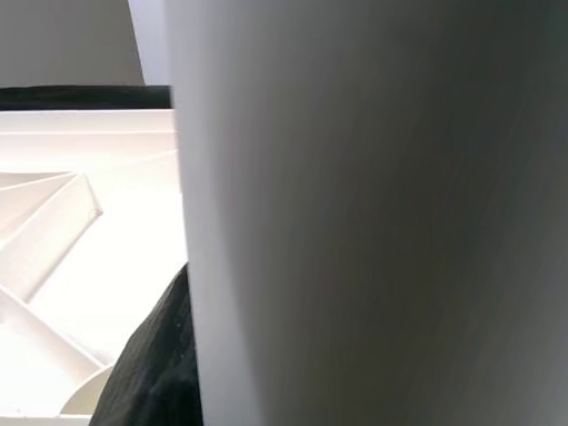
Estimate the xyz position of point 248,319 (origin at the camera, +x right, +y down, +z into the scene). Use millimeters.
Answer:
(-5, 14, 61)

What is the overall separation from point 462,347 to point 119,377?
0.156 ft

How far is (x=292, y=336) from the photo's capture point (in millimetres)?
60

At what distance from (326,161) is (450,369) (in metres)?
0.032

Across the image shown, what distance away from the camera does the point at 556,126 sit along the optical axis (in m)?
0.047

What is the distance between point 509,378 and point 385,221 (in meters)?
0.028

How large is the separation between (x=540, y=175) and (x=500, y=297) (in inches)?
0.61

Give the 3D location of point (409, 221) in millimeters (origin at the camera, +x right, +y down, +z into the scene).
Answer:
(15, 1, 52)

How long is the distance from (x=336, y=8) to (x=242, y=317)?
4.0cm

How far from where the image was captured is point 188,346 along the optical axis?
6.9 centimetres

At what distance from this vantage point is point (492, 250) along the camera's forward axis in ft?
0.171

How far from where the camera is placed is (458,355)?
0.058 m

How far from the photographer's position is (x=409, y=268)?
5.4cm

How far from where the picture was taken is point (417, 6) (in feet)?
0.147

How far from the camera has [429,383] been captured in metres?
0.060

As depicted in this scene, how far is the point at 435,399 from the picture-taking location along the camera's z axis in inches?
2.42

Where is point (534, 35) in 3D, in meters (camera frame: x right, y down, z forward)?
(0.025, -0.018, 0.044)
